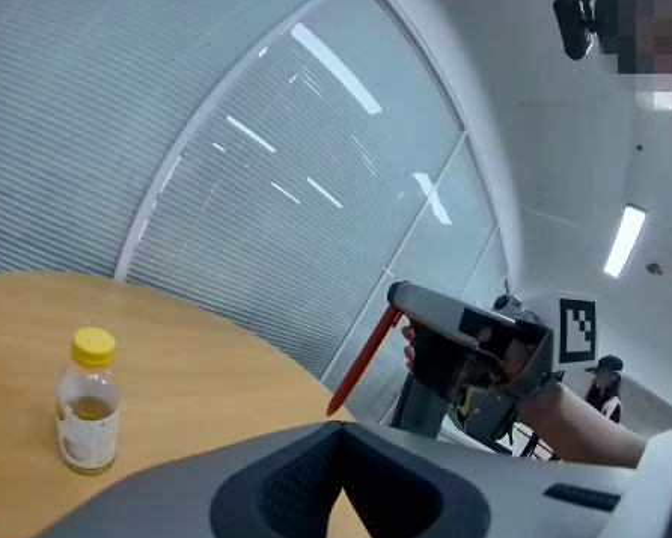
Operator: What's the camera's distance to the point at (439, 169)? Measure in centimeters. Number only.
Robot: 132.3
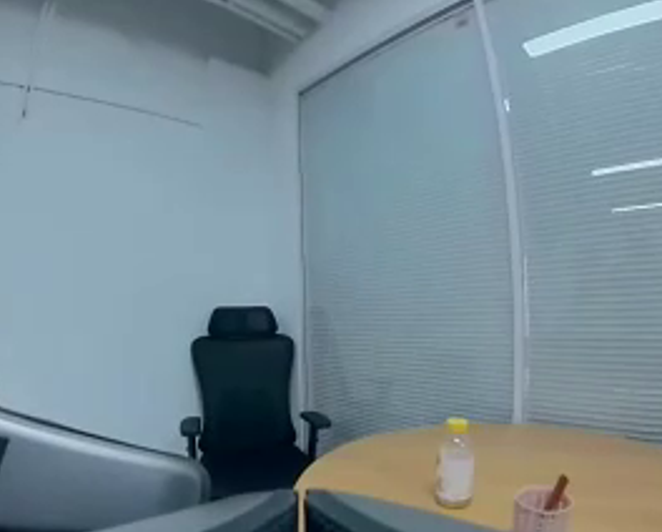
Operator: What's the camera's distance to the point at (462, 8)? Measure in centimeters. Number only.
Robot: 143.5
